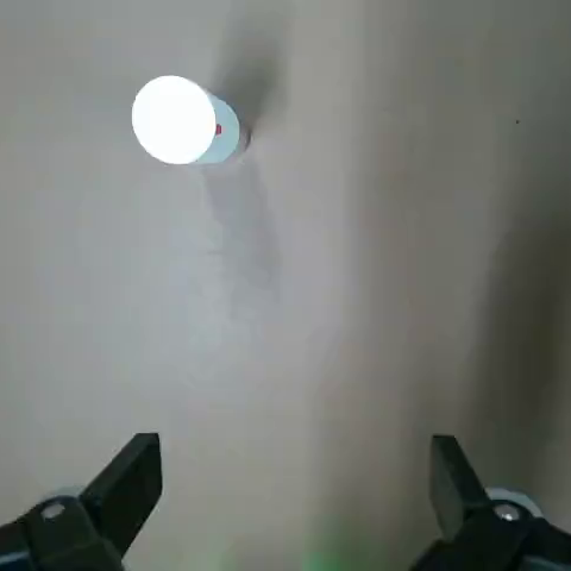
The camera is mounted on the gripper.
With respect to the fingers, the oil pot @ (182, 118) is located on the left.
The approach-axis offset between the TCP and the oil pot is 186 millimetres.
